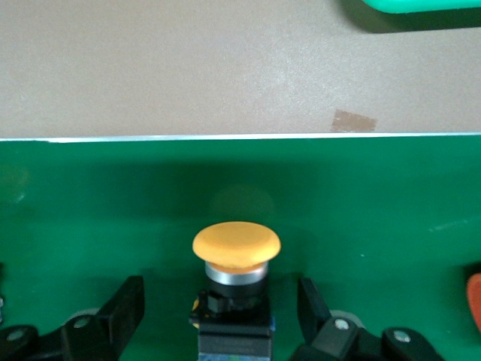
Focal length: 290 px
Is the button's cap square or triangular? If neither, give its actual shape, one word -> Round
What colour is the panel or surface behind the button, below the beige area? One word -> Green
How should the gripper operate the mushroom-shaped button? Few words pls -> Press the cap straight down, gently
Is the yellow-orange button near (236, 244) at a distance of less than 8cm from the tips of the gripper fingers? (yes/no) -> Yes
